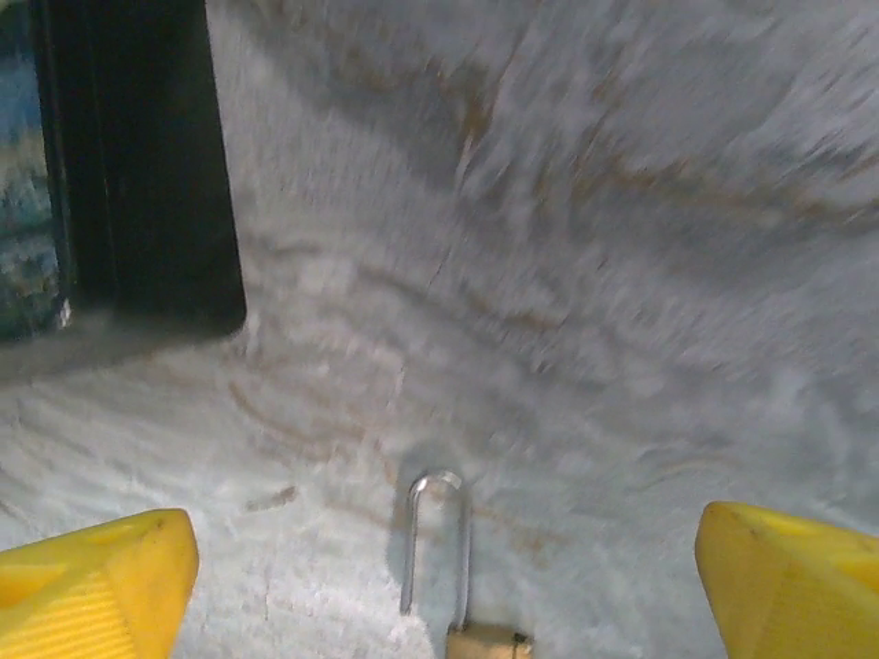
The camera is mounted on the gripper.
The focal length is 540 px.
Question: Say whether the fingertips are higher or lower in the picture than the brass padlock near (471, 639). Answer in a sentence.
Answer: In the picture, the fingertips appear higher than the brass padlock near (471, 639).

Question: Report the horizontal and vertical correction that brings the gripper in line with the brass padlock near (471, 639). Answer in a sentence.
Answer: In its own frame, the gripper should go toward the brass padlock near (471, 639) by 0 inches to the right and 4 inches down.

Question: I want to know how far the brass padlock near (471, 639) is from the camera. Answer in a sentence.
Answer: The brass padlock near (471, 639) is at a depth of 7 inches.

